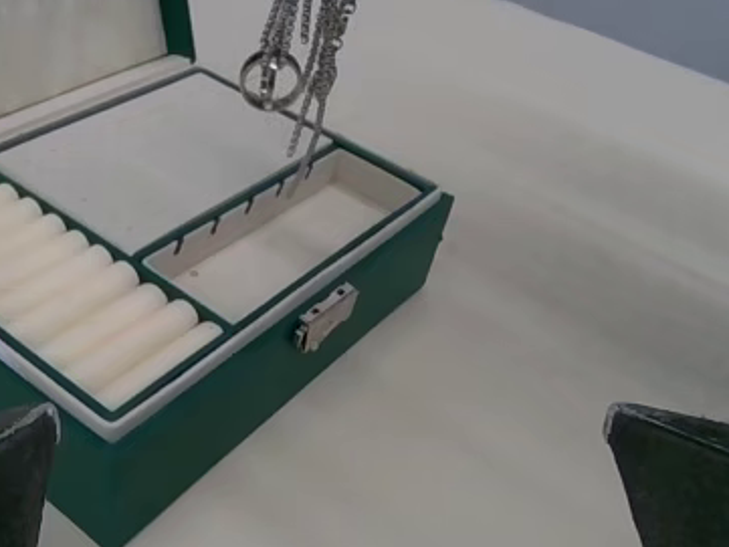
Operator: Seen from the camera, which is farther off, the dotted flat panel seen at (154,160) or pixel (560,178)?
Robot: pixel (560,178)
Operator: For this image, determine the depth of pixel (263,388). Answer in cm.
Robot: 30.5cm
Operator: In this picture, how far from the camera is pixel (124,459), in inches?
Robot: 9.4in
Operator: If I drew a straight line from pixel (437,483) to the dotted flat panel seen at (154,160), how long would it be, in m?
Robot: 0.190m
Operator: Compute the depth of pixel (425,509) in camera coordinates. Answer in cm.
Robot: 30.7cm
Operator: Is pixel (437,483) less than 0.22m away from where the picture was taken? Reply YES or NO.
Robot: NO
